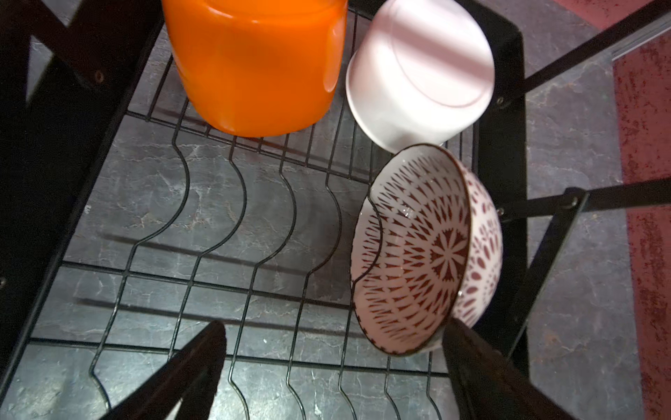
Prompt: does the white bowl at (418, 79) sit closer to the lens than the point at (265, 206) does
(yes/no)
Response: Yes

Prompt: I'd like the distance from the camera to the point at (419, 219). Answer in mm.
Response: 171mm

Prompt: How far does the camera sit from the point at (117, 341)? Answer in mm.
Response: 148mm

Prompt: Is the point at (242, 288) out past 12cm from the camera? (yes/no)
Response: Yes

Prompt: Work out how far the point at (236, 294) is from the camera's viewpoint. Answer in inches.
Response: 6.7in

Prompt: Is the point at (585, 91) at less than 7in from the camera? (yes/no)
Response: No

